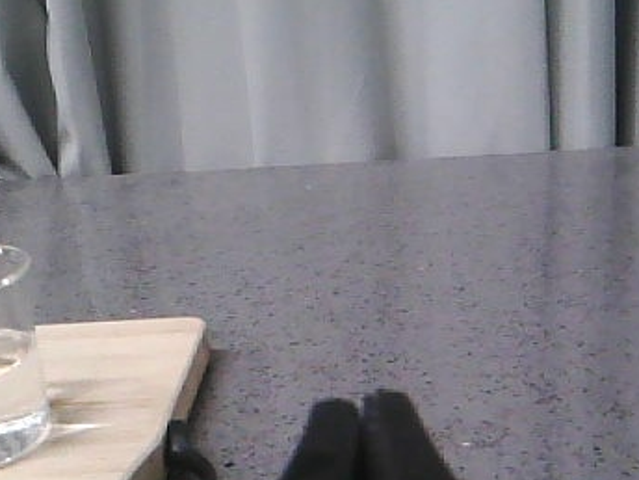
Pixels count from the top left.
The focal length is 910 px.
Query: Depth reading at the spot at pixel [47, 179]? Reply in plain English.
Result: Maybe 71.8 cm.
Query: Can you estimate how far the spot at pixel [253, 49] is from the spot at pixel [121, 387]? Reply in plain English.
Result: Approximately 39.7 cm.
Query: Is the spot at pixel [121, 387] more than 65 cm from where the picture was taken?
Result: No.
Query: What's farther from the viewpoint: the spot at pixel [58, 41] or the spot at pixel [242, 466]? Reply in plain English.
Result: The spot at pixel [58, 41], it's more distant.
Query: How far apart, point to point, are the spot at pixel [242, 466] and the spot at pixel [58, 41]? Reply in plain English.
Result: Best guess: 45.3 cm.
Query: If I'm looking through this camera, how far away is the spot at pixel [164, 69]? Reply in plain English.
Result: It's about 72.1 cm away.
